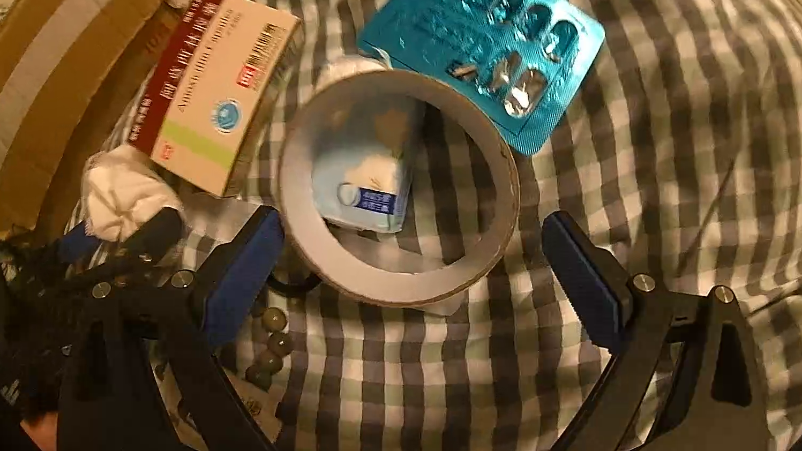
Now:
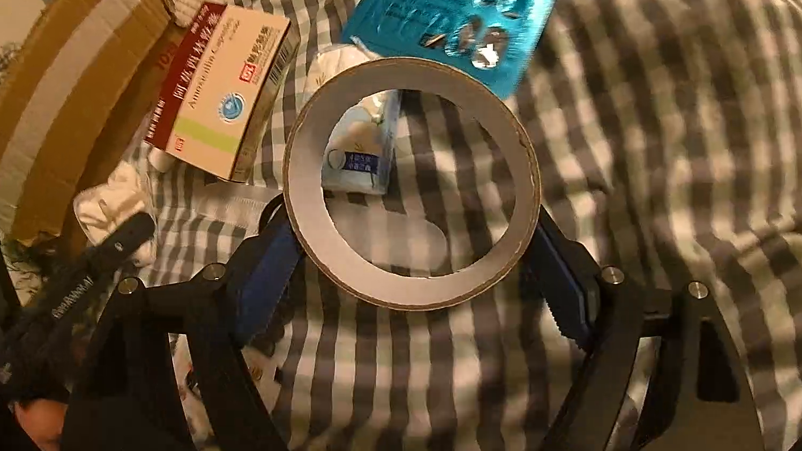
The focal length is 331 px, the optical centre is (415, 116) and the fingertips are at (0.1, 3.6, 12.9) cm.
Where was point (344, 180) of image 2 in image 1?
[356, 218]
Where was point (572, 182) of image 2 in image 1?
[599, 235]
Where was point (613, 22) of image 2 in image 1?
[670, 73]
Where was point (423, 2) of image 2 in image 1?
[455, 21]
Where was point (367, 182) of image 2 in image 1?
[382, 223]
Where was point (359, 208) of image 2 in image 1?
[369, 242]
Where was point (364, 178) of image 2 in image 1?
[380, 218]
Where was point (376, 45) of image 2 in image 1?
[397, 60]
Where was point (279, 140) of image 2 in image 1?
[277, 153]
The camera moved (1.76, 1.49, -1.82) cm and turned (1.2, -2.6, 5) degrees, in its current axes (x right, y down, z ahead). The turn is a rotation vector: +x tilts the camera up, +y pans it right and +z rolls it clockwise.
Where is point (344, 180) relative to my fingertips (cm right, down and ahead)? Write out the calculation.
In image 1: (356, 218)
Lens distortion: small
Without the rotation = (356, 218) rotated by (-1.2, 2.6, -5) degrees = (380, 229)
Disparity in y = 229 - 180 = 49 px
Pixels from centre = 229 - 116 = 113 px
Depth = (focal length * move down - pixels from centre * move ahead) / disparity = (331 * 1.49 - 113 * (-1.82)) / 49 = (493.19 - (-205.66)) / 49 = 698.85 / 49 = 14.3 cm
Right of the camera = (x - centre x) * depth / focal length = (344 - 415) * 14.3 / 331 = -3.1 cm
Down from the camera = (y - centre y) * depth / focal length = (180 - 116) * 14.3 / 331 = 2.8 cm
From the fingertips = (right, down, depth) - fingertips = (-3.1, 2.8, 14.3) - (0.1, 3.6, 12.9) = (-3.2, -0.8, 1.4) cm
If I closed now, would that point be between the fingertips? no
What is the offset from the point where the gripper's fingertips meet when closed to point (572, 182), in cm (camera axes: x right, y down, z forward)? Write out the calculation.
In image 1: (599, 235)
Lens distortion: too large to triangulate
Depth ~ 12.3 cm
Right of the camera ~ 6.4 cm
Down from the camera ~ 2.7 cm
From the fingertips = (right, down, depth) - fingertips = (6.4, 2.7, 12.3) - (0.1, 3.6, 12.9) = (6.3, -0.9, -0.6) cm
If I closed now, would that point be between the fingertips? no
